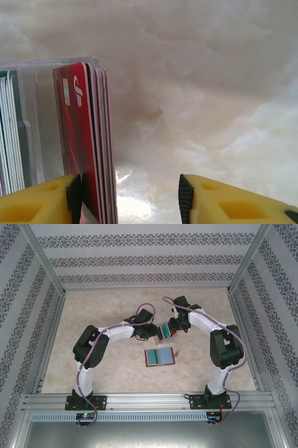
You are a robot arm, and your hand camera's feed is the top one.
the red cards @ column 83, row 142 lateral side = left
